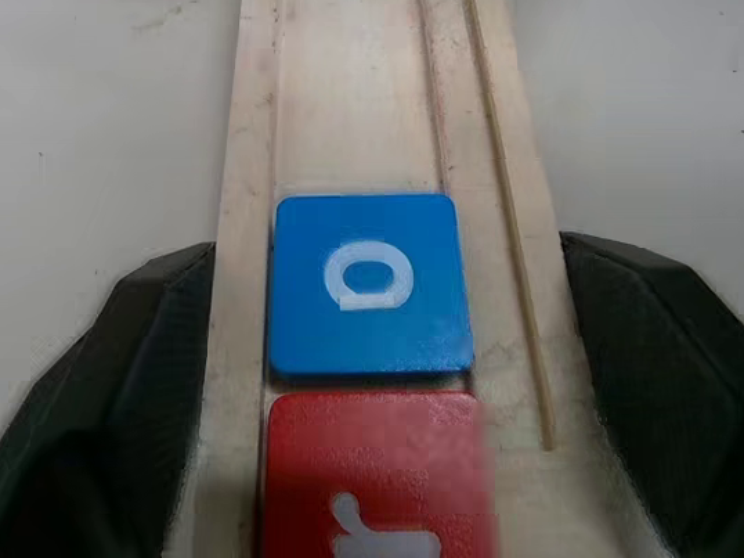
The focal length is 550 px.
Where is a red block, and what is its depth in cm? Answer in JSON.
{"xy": [378, 474], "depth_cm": 7.8}
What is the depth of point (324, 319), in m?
0.091
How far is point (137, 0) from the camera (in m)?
0.141
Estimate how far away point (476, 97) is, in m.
0.119
